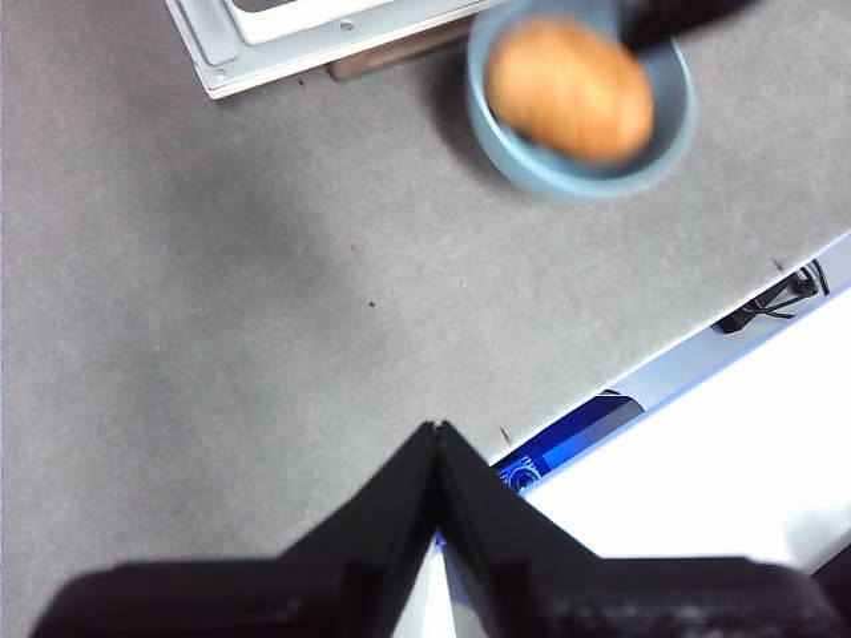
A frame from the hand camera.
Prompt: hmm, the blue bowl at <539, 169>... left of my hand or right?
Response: Right.

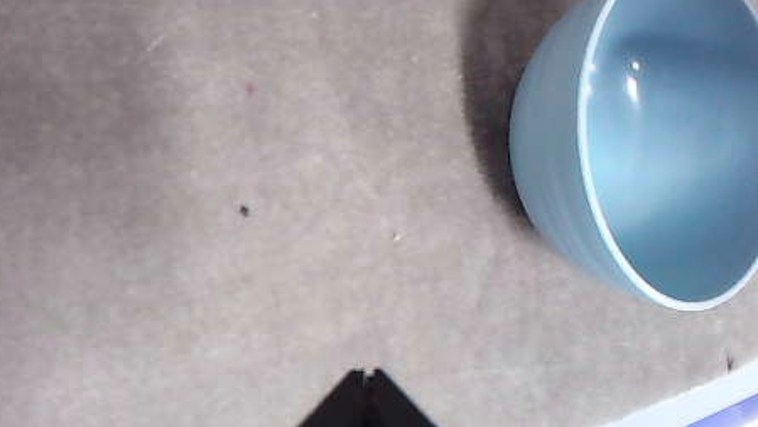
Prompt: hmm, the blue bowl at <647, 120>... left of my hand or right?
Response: Right.

